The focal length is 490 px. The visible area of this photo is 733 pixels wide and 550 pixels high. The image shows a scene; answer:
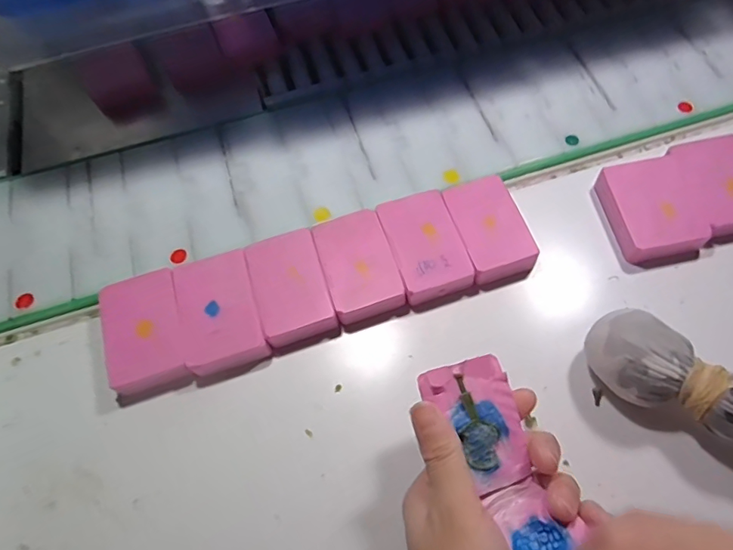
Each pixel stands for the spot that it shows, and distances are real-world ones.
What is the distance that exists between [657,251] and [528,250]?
83 mm

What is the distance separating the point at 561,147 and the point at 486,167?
0.060 meters

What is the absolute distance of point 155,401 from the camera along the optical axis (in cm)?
30.3

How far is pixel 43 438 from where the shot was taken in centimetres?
30.3

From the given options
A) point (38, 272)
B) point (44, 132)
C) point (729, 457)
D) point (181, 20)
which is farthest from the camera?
point (44, 132)

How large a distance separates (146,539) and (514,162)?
1.064 ft

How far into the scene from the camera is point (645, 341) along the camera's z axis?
23.7 centimetres

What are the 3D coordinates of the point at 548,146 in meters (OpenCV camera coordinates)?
(0.135, -0.094, 0.348)

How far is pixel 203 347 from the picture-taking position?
0.296m

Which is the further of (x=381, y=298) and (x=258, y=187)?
(x=258, y=187)

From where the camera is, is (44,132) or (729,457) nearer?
(729,457)

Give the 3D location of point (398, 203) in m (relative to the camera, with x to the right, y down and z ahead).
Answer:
(0.023, -0.047, 0.325)

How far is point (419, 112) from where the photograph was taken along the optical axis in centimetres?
37.1

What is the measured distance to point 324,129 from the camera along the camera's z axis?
0.374m

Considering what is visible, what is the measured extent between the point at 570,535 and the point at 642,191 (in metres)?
0.225

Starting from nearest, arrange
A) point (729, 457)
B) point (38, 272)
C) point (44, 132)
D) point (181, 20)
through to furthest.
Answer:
point (729, 457) < point (181, 20) < point (38, 272) < point (44, 132)

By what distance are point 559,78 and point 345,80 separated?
0.564ft

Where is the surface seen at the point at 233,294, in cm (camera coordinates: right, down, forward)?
(-7.8, 1.2, 30.9)

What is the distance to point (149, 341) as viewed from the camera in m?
0.303

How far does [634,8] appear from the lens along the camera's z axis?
0.415 meters

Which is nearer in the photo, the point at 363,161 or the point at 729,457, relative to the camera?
the point at 729,457

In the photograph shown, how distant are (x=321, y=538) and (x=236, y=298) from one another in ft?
0.475

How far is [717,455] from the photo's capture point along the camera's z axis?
0.812ft
